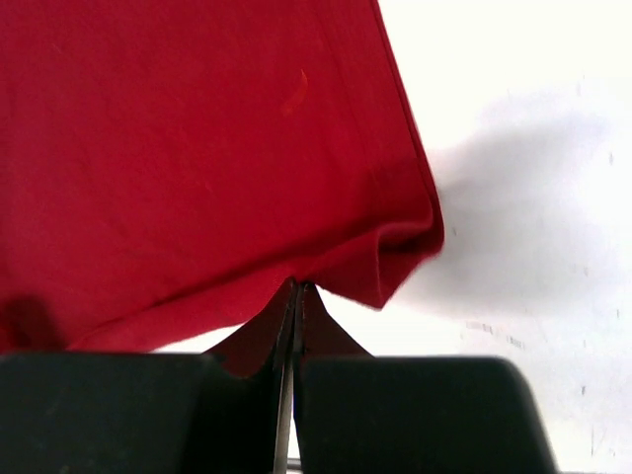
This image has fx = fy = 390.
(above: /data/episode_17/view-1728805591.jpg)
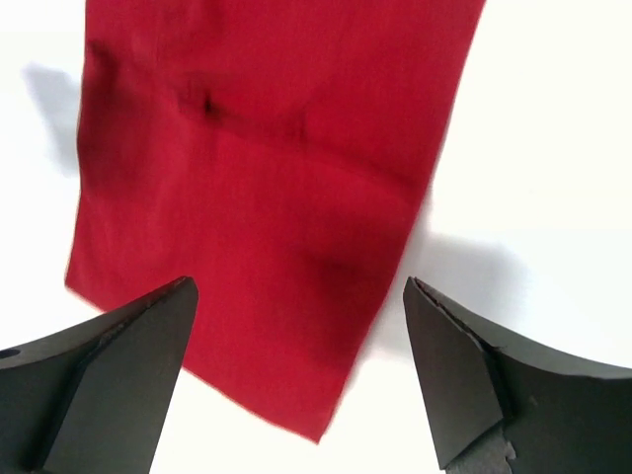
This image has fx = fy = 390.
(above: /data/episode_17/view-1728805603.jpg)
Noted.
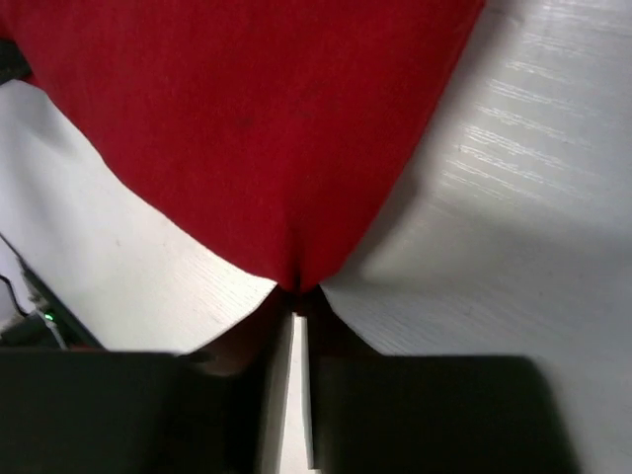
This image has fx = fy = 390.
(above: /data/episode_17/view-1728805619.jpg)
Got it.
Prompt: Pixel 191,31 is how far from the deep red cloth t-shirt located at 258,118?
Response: 3.8 centimeters.

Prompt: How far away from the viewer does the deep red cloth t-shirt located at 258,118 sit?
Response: 12.2 centimeters.

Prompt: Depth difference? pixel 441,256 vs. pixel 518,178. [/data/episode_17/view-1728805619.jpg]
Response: 2.1 centimeters.

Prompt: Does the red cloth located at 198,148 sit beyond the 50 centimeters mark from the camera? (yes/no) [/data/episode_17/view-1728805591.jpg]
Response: No.

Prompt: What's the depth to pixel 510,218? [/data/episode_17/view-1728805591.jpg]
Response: 19.7 centimeters.

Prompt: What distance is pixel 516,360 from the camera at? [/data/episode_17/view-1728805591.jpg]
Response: 24.0 centimeters.

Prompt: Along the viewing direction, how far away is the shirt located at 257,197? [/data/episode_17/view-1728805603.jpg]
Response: 24.0 centimeters.

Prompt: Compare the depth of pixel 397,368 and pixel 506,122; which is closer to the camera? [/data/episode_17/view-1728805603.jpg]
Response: Pixel 506,122.

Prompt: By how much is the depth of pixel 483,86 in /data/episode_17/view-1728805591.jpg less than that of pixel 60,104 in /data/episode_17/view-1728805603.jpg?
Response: 12.8 centimeters.

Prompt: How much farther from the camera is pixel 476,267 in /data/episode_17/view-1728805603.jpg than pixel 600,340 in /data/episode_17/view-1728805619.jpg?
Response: 10.9 centimeters.

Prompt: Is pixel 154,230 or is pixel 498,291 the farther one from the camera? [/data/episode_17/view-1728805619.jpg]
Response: Pixel 154,230.

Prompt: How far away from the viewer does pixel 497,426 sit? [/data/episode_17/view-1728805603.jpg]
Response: 7.5 centimeters.

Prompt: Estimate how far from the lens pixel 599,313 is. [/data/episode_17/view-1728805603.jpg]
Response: 18.2 centimeters.

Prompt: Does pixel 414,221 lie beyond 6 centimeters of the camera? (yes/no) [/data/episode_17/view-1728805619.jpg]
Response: Yes.

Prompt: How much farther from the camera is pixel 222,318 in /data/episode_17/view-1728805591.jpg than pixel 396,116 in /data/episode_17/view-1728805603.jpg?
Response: 8.6 centimeters.

